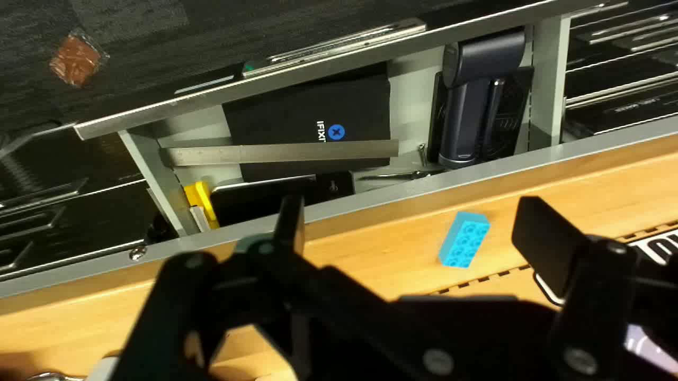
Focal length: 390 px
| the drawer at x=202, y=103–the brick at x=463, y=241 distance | 34 cm. |
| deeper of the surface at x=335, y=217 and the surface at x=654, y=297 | The surface at x=335, y=217. |
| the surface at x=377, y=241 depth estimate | 46 cm. |
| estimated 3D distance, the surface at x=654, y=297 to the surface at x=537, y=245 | 4 cm. |
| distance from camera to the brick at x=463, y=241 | 45 cm. |
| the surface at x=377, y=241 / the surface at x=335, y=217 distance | 6 cm. |
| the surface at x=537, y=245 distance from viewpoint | 14 cm. |
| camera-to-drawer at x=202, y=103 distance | 45 cm. |
